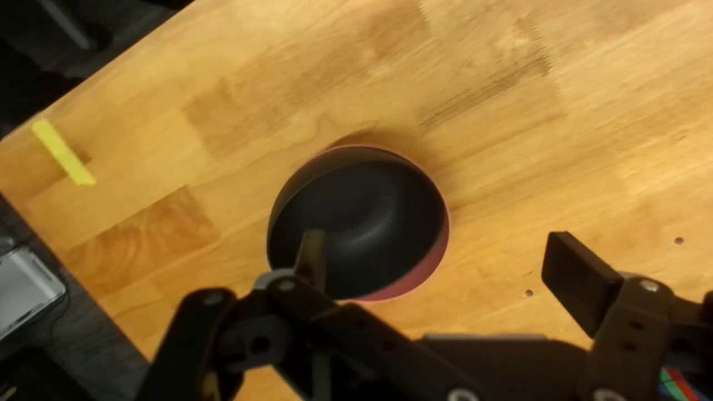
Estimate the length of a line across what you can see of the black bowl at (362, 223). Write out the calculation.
Actual span ≈ 18.1 cm
Opposite edges: (284, 185), (438, 264)
Span in pixels = sqrt((438 - 284)^2 + (264 - 185)^2) = 173 px
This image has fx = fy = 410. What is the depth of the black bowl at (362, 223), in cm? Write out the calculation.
Distance = focal length * actual span / span in pixels = 410 * 18.1 / 173 = 42.9 cm
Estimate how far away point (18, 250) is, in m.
1.458
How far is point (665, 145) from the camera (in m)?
0.400
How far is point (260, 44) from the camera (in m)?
0.409
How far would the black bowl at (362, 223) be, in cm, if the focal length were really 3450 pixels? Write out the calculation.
Distance = focal length * actual span / span in pixels = 3450 * 18.1 / 173 = 361.0 cm
